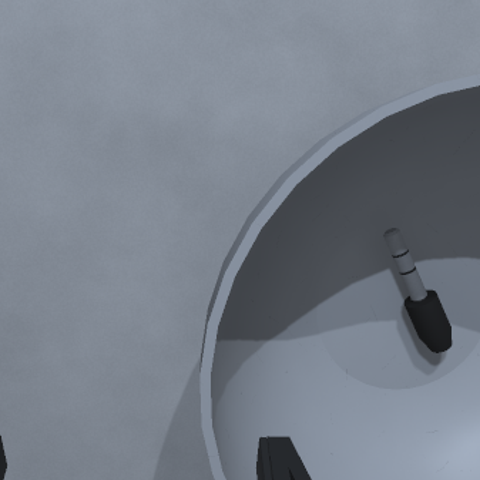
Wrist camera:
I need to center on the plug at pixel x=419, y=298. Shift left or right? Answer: right
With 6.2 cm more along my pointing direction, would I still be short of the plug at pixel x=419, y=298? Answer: yes
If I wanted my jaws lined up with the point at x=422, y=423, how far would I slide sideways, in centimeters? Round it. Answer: right: 11 cm
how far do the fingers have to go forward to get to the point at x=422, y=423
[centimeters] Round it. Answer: about 9 cm
